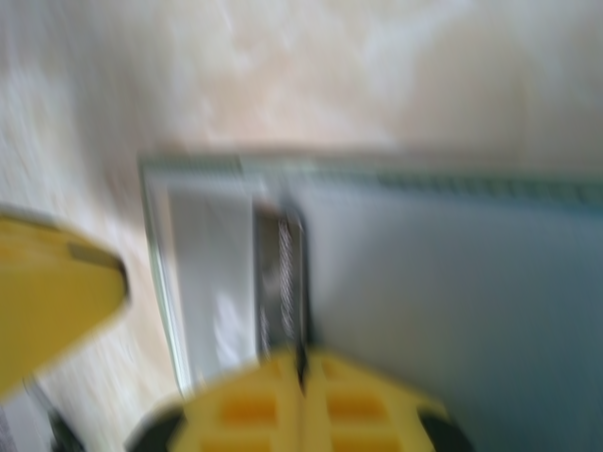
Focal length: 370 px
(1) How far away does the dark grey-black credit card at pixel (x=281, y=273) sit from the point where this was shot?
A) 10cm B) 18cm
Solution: A
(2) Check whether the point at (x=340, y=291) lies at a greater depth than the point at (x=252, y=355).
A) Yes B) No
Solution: B
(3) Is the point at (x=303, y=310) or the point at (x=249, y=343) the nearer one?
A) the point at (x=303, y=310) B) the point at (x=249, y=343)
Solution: A
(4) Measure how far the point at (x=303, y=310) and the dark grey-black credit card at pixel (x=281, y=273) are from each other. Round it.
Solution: 1cm
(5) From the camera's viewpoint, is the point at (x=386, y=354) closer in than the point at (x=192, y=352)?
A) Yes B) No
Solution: A
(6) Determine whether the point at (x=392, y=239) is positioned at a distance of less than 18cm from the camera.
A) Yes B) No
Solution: A
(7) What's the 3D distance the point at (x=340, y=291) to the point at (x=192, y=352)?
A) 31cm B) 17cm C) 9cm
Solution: C
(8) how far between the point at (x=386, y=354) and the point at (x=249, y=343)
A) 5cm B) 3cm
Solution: A
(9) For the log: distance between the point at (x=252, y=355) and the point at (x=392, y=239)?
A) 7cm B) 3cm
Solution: A
